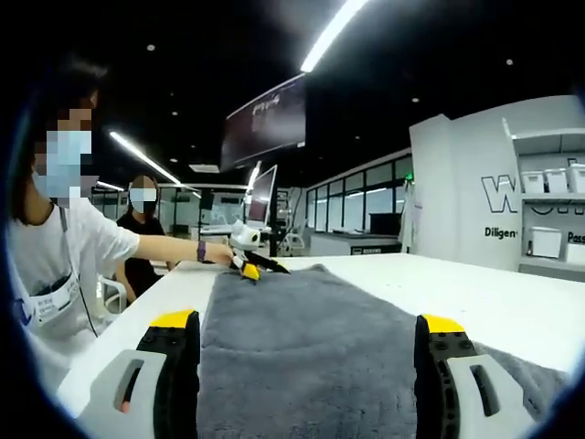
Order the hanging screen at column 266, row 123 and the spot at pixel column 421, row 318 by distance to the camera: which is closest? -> the spot at pixel column 421, row 318
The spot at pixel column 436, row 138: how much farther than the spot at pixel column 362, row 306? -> ~1.763 metres
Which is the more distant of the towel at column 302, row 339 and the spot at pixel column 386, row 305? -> the spot at pixel column 386, row 305
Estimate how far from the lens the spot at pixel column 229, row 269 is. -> ~0.582 metres
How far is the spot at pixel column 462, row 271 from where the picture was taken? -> ~0.557 metres
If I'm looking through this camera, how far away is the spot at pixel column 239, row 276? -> ~0.496 metres
